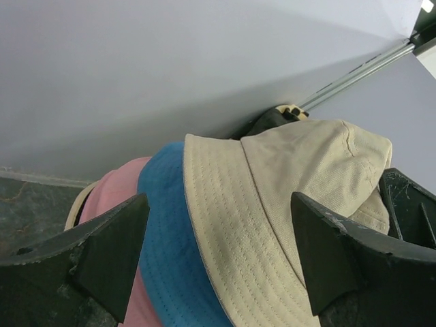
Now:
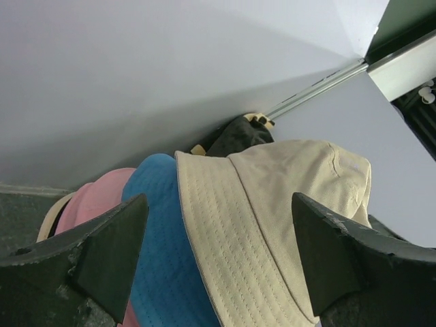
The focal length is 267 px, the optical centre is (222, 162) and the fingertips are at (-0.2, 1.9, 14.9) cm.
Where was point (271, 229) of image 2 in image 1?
[274, 207]
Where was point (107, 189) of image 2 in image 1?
[128, 175]
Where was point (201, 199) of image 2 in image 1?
[204, 176]
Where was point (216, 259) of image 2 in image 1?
[215, 235]
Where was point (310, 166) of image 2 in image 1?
[321, 145]
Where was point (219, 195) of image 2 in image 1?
[223, 174]
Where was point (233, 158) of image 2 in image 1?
[244, 140]
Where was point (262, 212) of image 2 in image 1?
[266, 190]
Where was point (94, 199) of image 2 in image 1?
[115, 184]
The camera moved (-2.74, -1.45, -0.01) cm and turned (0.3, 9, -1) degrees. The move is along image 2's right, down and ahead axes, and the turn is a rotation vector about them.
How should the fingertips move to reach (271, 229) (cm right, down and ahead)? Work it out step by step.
Same point in image 1: (274, 207)
Lens distortion: small
With the camera's turn undone = (274, 207) rotated by (-0.3, -9, 1) degrees = (231, 208)
Disparity in x = 231 - 271 = -40 px
Pixels from centre = 231 - 222 = 9 px
Depth = (focal length * move right - pixels from centre * move ahead) / disparity = (267 * (-2.74) - 9 * (-0.01)) / (-40) = (-731.58 - (-0.09)) / (-40) = -731.49 / (-40) = 18.3 cm
Right of the camera = (x - centre x) * depth / focal length = (271 - 222) * 18.3 / 267 = 3.4 cm
Down from the camera = (y - centre y) * depth / focal length = (229 - 162) * 18.3 / 267 = 4.6 cm
From the fingertips = (right, down, depth) - fingertips = (3.4, 4.6, 18.3) - (-0.2, 1.9, 14.9) = (3.6, 2.7, 3.4) cm
Would closing now pinch that exact spot? no
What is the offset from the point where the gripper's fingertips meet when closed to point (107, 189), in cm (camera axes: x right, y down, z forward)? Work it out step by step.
Same point in image 1: (128, 175)
Lens distortion: small
With the camera's turn undone = (128, 175) rotated by (-0.3, -9, 1) degrees = (77, 175)
Disparity in x = 77 - 107 = -30 px
Pixels from centre = 77 - 222 = -145 px
Depth = (focal length * move right - pixels from centre * move ahead) / disparity = (267 * (-2.74) - (-145) * (-0.01)) / (-30) = (-731.58 - 1.45) / (-30) = -733.03 / (-30) = 24.4 cm
Right of the camera = (x - centre x) * depth / focal length = (107 - 222) * 24.4 / 267 = -10.5 cm
Down from the camera = (y - centre y) * depth / focal length = (189 - 162) * 24.4 / 267 = 2.5 cm
From the fingertips = (right, down, depth) - fingertips = (-10.5, 2.5, 24.4) - (-0.2, 1.9, 14.9) = (-10.3, 0.6, 9.5) cm
Would closing now pinch that exact spot? no
